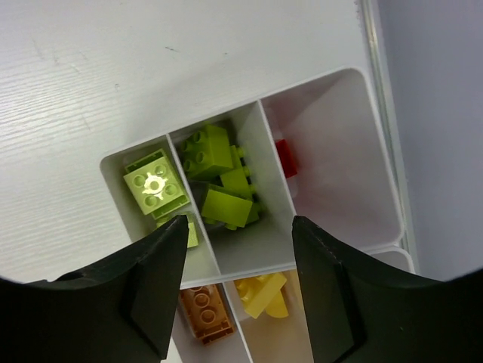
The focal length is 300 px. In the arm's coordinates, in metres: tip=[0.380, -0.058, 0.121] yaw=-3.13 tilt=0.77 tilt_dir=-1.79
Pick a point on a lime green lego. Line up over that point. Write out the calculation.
Lime green lego: pixel (207, 156)
Where the gripper would land: (223, 202)
Offset right in the image ≈ -0.010 m
Offset up in the image ≈ 0.031 m
Image right, in the arm's axes = (cos(yaw), sin(yaw)) = (cos(-3.13), sin(-3.13)) = (-1.000, -0.012)
Image up, in the arm's axes = (-sin(yaw), cos(yaw)) = (0.012, -1.000)
Move = offset right × image right + offset up × image up = -0.010 × (-1.000, -0.012) + 0.031 × (0.012, -1.000) = (0.010, -0.031) m
New position = tip + move = (0.380, -0.058) + (0.010, -0.031) = (0.390, -0.089) m
Distance to move = √(0.010² + (-0.031)²) = 0.033 m
Lined up already (within 0.02 m)? 0.033 ≥ 0.02, so no
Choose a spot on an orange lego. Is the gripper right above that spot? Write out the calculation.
Orange lego: pixel (212, 325)
Where the gripper would land: (223, 202)
Offset right in the image ≈ -0.005 m
Offset up in the image ≈ -0.115 m
Image right, in the arm's axes = (cos(yaw), sin(yaw)) = (cos(-3.13), sin(-3.13)) = (-1.000, -0.012)
Image up, in the arm's axes = (-sin(yaw), cos(yaw)) = (0.012, -1.000)
Move = offset right × image right + offset up × image up = -0.005 × (-1.000, -0.012) + (-0.115) × (0.012, -1.000) = (0.004, 0.115) m
New position = tip + move = (0.380, -0.058) + (0.004, 0.115) = (0.384, 0.057) m
Distance to move = √(0.004² + 0.115²) = 0.115 m
Lined up (within 0.02 m)? 0.115 ≥ 0.02, so no
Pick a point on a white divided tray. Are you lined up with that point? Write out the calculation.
White divided tray: pixel (343, 188)
Where the gripper would land: (223, 202)
Offset right in the image ≈ 0.077 m
Offset up in the image ≈ 0.009 m
Image right, in the arm's axes = (cos(yaw), sin(yaw)) = (cos(-3.13), sin(-3.13)) = (-1.000, -0.012)
Image up, in the arm's axes = (-sin(yaw), cos(yaw)) = (0.012, -1.000)
Move = offset right × image right + offset up × image up = 0.077 × (-1.000, -0.012) + 0.009 × (0.012, -1.000) = (-0.077, -0.010) m
New position = tip + move = (0.380, -0.058) + (-0.077, -0.010) = (0.303, -0.068) m
Distance to move = √((-0.077)² + (-0.010)²) = 0.078 m
Lined up (within 0.02 m)? 0.078 ≥ 0.02, so no
